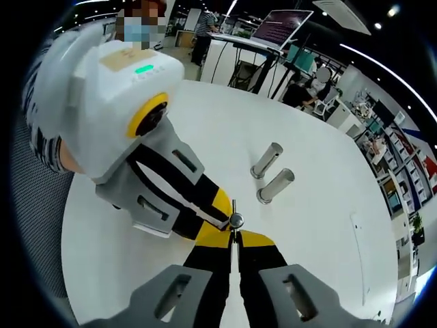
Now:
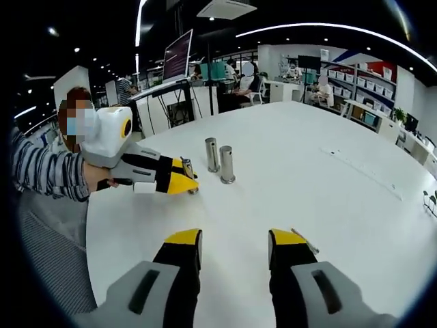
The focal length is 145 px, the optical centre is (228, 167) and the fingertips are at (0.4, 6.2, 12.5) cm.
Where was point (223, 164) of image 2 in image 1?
[274, 185]
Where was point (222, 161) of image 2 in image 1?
[277, 183]
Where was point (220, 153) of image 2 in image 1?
[281, 176]
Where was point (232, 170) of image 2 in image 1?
[275, 194]
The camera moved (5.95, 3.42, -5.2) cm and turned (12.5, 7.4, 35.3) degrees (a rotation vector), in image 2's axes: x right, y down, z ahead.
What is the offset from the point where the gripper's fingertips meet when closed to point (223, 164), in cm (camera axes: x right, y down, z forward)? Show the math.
Same point in image 1: (274, 185)
Lens distortion: small
Without the rotation = (274, 185) rotated by (-12.5, -7.4, -35.3) degrees = (267, 190)
Shift in x = 267 - 223 = 44 px
Pixels from centre = 267 - 228 = 39 px
Depth = (focal length * move right - pixels from centre * move ahead) / shift = (145 * 5.95 - 39 * (-5.2)) / 44 = (862.75 - (-202.8)) / 44 = 1065.55 / 44 = 24.2 cm
Right of the camera = (x - centre x) * depth / focal length = (223 - 228) * 24.2 / 145 = -0.8 cm
Down from the camera = (y - centre y) * depth / focal length = (164 - 167) * 24.2 / 145 = -0.5 cm
Offset = (right, down, depth) - fingertips = (-0.8, -0.5, 24.2) - (0.4, 6.2, 12.5) = (-1.2, -6.7, 11.7) cm
Between the fingers? no
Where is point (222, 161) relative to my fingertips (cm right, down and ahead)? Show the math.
Same point in image 1: (277, 183)
Lens distortion: small
Without the rotation = (277, 183) rotated by (-12.5, -7.4, -35.3) degrees = (268, 187)
Shift in x = 268 - 222 = 46 px
Pixels from centre = 268 - 228 = 40 px
Depth = (focal length * move right - pixels from centre * move ahead) / shift = (145 * 5.95 - 40 * (-5.2)) / 46 = (862.75 - (-208)) / 46 = 1070.75 / 46 = 23.3 cm
Right of the camera: about -0.8 cm
Down from the camera: about -0.9 cm
Offset = (right, down, depth) - fingertips = (-0.8, -0.9, 23.3) - (0.4, 6.2, 12.5) = (-1.2, -7.1, 10.8) cm
Between the fingers? no
